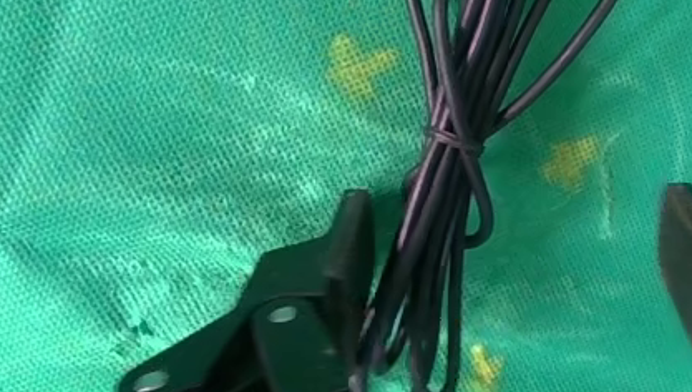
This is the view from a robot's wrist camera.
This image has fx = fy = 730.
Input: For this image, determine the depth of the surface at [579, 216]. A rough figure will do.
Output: In camera coordinates, the surface at [579, 216] has a depth of 0.18 metres.
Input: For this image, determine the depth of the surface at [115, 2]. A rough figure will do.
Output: In camera coordinates, the surface at [115, 2] has a depth of 0.15 metres.
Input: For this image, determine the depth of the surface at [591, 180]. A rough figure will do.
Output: In camera coordinates, the surface at [591, 180] has a depth of 0.17 metres.
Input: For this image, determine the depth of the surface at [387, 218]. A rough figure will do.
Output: In camera coordinates, the surface at [387, 218] has a depth of 0.17 metres.
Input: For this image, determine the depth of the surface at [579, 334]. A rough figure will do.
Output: In camera coordinates, the surface at [579, 334] has a depth of 0.19 metres.
